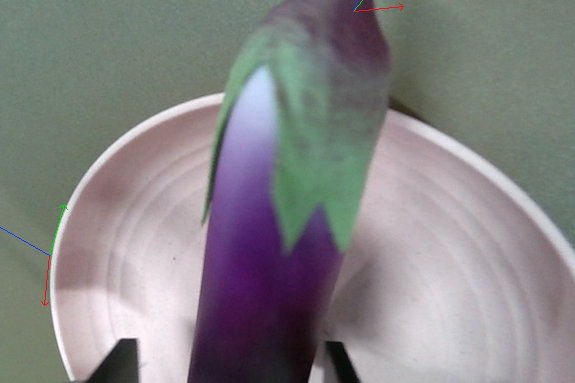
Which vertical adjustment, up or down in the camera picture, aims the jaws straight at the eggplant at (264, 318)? up
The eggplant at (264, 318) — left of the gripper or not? no
